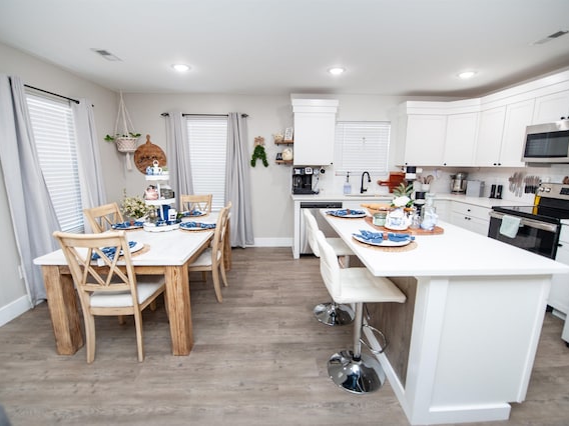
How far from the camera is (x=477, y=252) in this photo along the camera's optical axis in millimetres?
1454

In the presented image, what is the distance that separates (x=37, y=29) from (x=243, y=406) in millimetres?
3221

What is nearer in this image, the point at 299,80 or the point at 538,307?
the point at 538,307

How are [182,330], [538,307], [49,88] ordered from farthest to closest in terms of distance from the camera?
[49,88], [182,330], [538,307]

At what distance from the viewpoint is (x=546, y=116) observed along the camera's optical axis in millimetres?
2682

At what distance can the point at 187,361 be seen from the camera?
190 centimetres

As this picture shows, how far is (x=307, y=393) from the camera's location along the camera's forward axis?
5.36 feet

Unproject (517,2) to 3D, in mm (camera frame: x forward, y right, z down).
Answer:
(1695, 1538, -1391)

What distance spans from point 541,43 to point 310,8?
84.3 inches

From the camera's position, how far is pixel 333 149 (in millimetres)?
3934

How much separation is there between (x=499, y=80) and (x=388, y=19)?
2.42 meters

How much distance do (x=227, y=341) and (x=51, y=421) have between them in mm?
1071

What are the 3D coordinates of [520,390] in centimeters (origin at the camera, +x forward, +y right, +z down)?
(141, 130, 98)

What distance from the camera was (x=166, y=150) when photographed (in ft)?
13.6

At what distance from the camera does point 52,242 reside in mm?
2659

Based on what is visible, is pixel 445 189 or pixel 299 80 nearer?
pixel 299 80

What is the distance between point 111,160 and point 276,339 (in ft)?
11.7

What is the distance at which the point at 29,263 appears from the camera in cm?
250

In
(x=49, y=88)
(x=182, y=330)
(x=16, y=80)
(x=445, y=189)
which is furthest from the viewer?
(x=445, y=189)

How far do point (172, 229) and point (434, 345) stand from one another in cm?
224

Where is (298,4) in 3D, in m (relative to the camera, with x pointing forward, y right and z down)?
(1.75, 0.09, -1.41)

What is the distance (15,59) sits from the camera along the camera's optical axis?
2.46 meters
